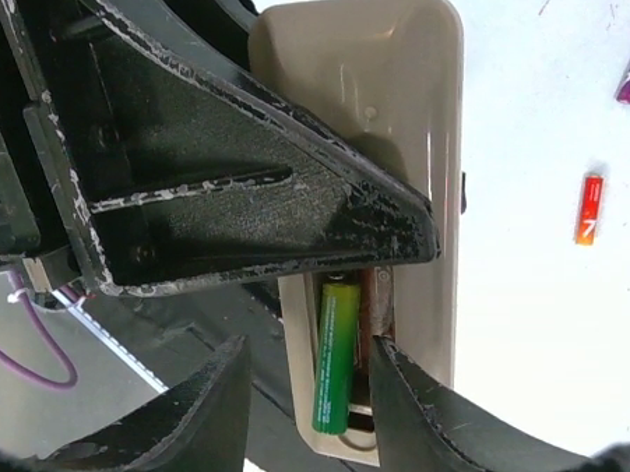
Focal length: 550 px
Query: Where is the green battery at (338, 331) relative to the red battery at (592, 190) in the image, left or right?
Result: left
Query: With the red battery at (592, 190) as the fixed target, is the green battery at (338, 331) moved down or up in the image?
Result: up
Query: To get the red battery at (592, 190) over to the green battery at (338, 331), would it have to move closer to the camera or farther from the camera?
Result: closer
